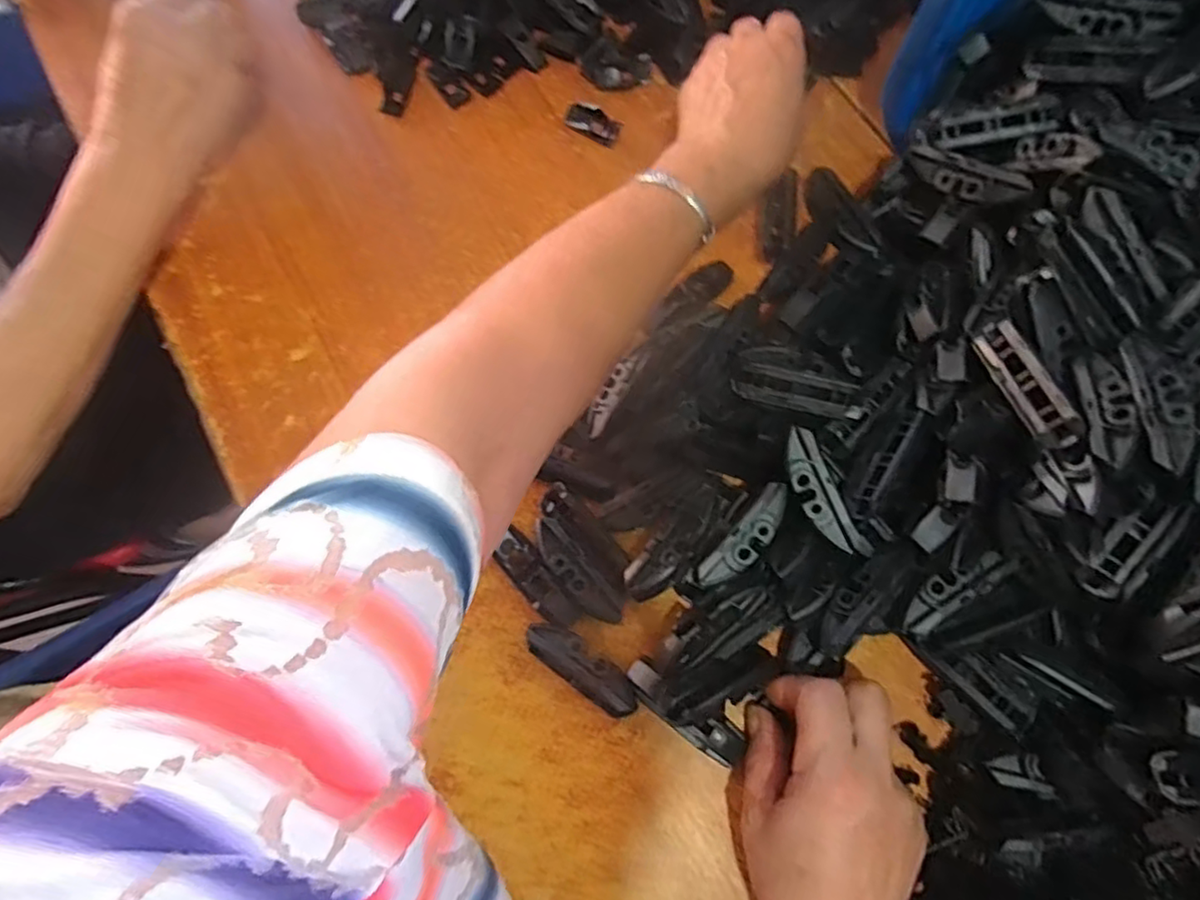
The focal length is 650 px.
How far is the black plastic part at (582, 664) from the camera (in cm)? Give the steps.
Opposite edges: (530, 625), (637, 710)
Actual size ≈ 7.6 cm
Apparent size = √((637 − 530)² + (710 − 625)²) = 137 px
Depth = focal length × actual size / apparent size = 650 × 7.6 / 137 = 36.1 cm
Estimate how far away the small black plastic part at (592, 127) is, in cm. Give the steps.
Opposite edges: (567, 109), (619, 135)
Actual size ≈ 4.2 cm
Apparent size = √((619 − 567)² + (135 − 109)²) = 58 px
Depth = focal length × actual size / apparent size = 650 × 4.2 / 58 = 47.1 cm
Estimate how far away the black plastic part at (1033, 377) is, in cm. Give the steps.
Opposite edges: (985, 326), (1071, 446)
Actual size ≈ 7.5 cm
Apparent size = √((1071 − 985)² + (446 − 326)²) = 148 px
Depth = focal length × actual size / apparent size = 650 × 7.5 / 148 = 32.9 cm
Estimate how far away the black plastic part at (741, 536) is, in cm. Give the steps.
Opposite edges: (786, 487), (700, 588)
Actual size ≈ 7.2 cm
Apparent size = √((786 − 700)² + (588 − 487)²) = 133 px
Depth = focal length × actual size / apparent size = 650 × 7.2 / 133 = 35.2 cm
